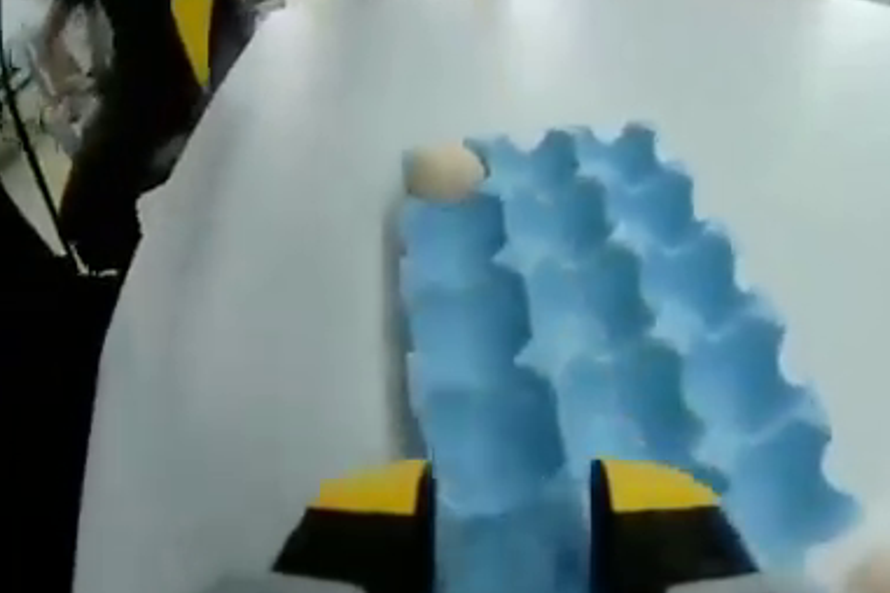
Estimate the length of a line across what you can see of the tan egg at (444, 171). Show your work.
Real size ≈ 3.9 cm
Edge pixels: (405, 171), (484, 171)
Size in pixels = 484 − 405 = 79 px
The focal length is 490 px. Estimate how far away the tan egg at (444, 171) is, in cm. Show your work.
Distance = focal length × real size / size in pixels = 490 × 3.9 / 79 = 24.2 cm
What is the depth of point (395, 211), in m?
0.28
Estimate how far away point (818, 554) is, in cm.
11.2
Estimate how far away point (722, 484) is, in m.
0.14
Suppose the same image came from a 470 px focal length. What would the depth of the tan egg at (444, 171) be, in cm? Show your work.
Distance = focal length × real size / size in pixels = 470 × 3.9 / 79 = 23.2 cm
